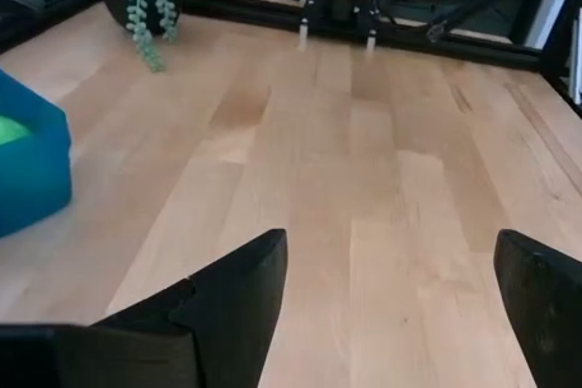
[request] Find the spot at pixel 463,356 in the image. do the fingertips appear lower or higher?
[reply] higher
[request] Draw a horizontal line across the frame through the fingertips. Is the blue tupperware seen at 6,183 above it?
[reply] yes
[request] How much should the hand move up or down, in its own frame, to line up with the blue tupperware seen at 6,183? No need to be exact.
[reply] down: 3 cm
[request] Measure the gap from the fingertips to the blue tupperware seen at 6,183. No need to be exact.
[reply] about 26 cm
